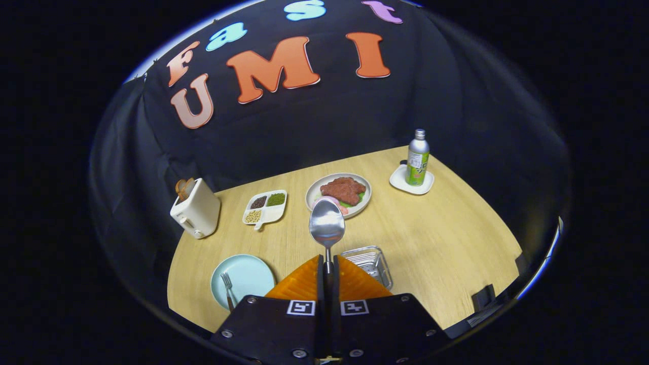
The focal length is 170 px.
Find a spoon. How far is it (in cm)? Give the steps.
Position in the image: (325, 221)
Edges: (315, 240), (345, 228)
Size in pixels = sqrt((345 - 315)^2 + (240 - 228)^2) = 32 px
Physical size ≈ 3.0 cm
Depth = focal length * physical size / size in pixels = 170 * 3.0 / 32 = 15.9 cm
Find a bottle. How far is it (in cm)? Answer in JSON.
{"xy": [418, 148], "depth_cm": 39.4}
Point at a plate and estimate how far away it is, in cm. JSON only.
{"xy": [246, 269], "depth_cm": 36.2}
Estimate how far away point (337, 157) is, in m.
0.81
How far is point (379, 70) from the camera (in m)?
0.50
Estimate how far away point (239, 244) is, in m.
0.46
